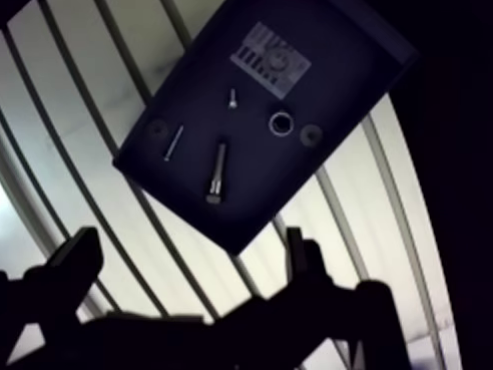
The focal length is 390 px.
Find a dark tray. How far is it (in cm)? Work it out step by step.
Pixel: (304, 49)
Edges: (193, 45), (326, 158)
Apparent size = sqrt((326 - 193)**2 + (158 - 45)**2) = 175 px
Actual size ~ 12.7 cm
Distance from the camera = focal length * actual size / apparent size = 390 * 12.7 / 175 = 28.3 cm
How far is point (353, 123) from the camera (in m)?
0.26
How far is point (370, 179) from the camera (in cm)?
30.6
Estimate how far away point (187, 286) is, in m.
0.36
